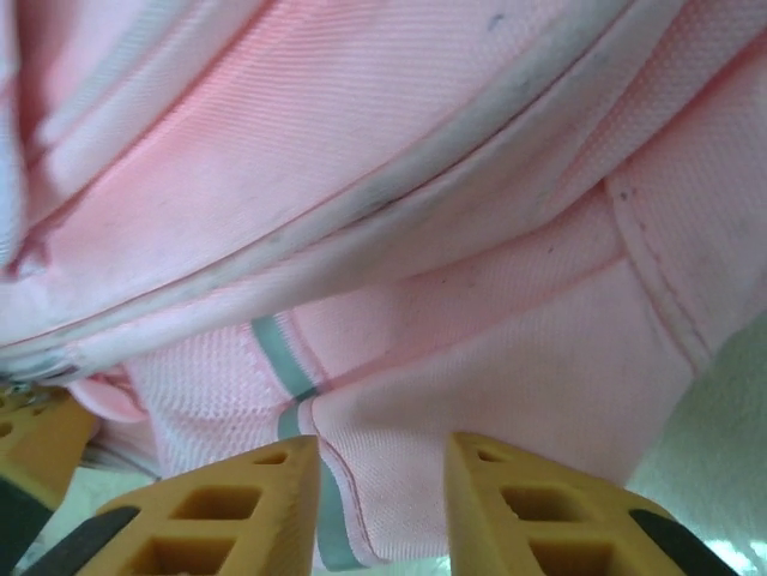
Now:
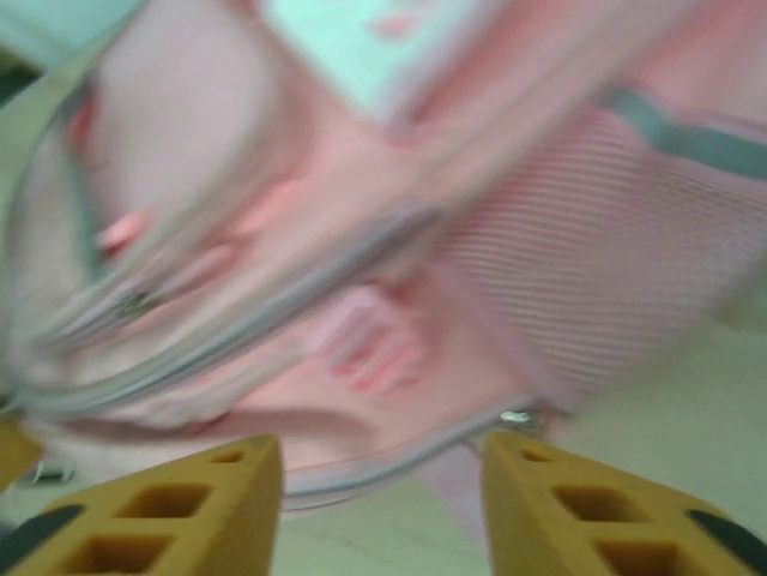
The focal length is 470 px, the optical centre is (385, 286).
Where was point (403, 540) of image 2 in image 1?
hidden
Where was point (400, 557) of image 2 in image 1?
hidden
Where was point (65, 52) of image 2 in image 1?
out of view
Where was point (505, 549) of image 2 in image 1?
on the gripper
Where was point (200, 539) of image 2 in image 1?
on the gripper
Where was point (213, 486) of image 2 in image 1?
on the gripper
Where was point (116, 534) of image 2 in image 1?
on the gripper
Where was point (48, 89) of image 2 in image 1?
out of view
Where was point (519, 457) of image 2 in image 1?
on the gripper
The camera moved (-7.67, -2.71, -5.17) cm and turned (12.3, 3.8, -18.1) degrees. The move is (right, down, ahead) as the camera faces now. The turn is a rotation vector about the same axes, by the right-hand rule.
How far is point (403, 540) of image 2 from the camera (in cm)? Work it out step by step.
In image 1: hidden, so can't triangulate
Depth ~ 20.0 cm
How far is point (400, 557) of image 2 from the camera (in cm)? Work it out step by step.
In image 1: hidden, so can't triangulate
Depth ~ 19.9 cm
